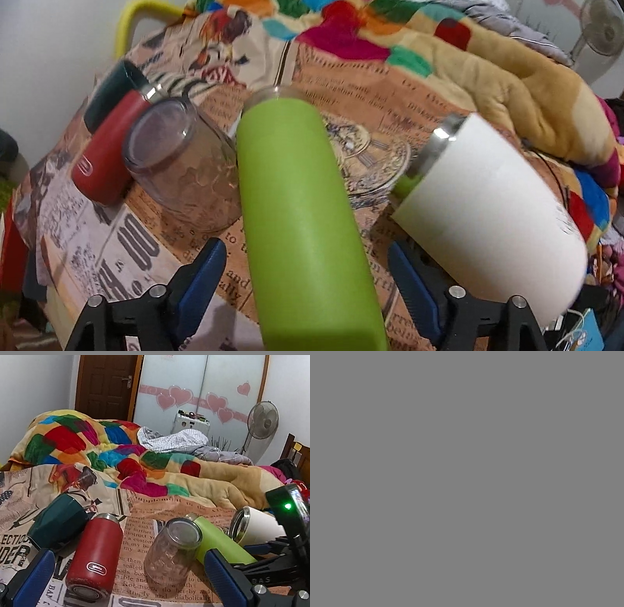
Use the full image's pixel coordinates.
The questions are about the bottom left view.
[request] What is the distance between the camera and the colourful patchwork blanket at pixel <117, 454>?
[reply] 78.2 centimetres.
[request] depth of the dark green cup at pixel <58, 525>
[reply] 22.1 centimetres.
[request] Estimate the camera's range to the red flask at pixel <96, 554>.
[reply] 19.6 centimetres.
[request] Which one's further back, the point at <63, 569> or the point at <173, 386>?
[reply] The point at <173, 386>.
[request] What's the distance from my viewpoint to the point at <159, 419>?
[reply] 204.1 centimetres.
[request] Does the point at <182, 427> or the point at <161, 475> sit farther from the camera?
[reply] The point at <182, 427>.
[request] At what distance from the camera does the point at <132, 447> appear?
[reply] 83.8 centimetres.
